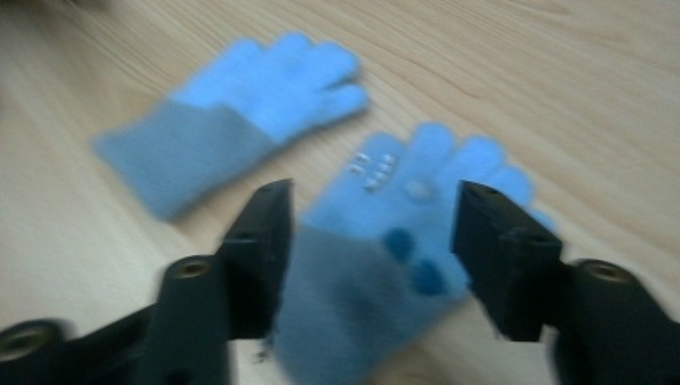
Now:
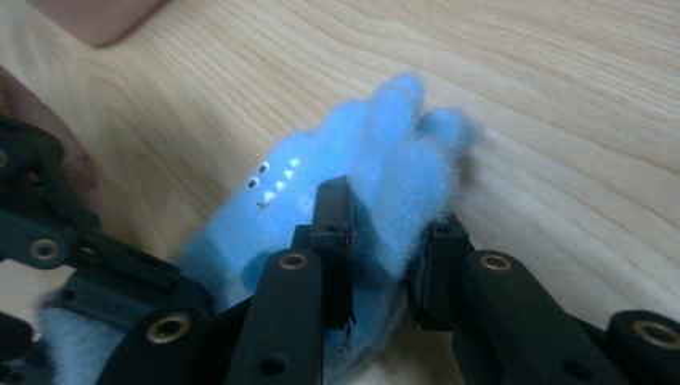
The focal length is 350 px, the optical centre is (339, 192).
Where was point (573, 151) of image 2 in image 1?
[379, 55]
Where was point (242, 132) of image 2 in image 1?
[174, 32]
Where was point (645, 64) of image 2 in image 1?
[418, 19]
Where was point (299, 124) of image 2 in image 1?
[218, 30]
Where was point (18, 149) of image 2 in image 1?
moved
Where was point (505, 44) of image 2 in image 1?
[353, 0]
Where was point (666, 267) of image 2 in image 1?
[410, 104]
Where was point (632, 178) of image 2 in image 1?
[403, 68]
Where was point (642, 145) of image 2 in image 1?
[410, 54]
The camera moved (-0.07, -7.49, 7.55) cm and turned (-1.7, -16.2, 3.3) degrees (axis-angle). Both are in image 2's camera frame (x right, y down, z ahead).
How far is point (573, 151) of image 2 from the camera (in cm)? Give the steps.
Same point in image 1: (379, 55)
Lens distortion: small
With the camera's turn undone = (379, 55) rotated by (1.7, 16.2, -3.3) degrees = (477, 27)
Parallax in y = 27 − 151 = -124 px
Pixels from centre = 27 − 192 = -165 px
Depth = (focal length × move down − pixels from centre × move ahead) / parallax = (350 × (-7.49) − (-165) × 7.55) / (-124) = (-2621.5 − (-1245.75)) / (-124) = -1375.75 / (-124) = 11.1 cm
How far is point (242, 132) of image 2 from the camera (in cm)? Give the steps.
Same point in image 1: (174, 32)
Lens distortion: small
With the camera's turn undone = (174, 32) rotated by (1.7, 16.2, -3.3) degrees = (274, 40)
Parallax in y = 40 − 132 = -92 px
Pixels from centre = 40 − 192 = -152 px
Depth = (focal length × move down − pixels from centre × move ahead) / parallax = (350 × (-7.49) − (-152) × 7.55) / (-92) = (-2621.5 − (-1147.6)) / (-92) = -1473.9 / (-92) = 16.0 cm
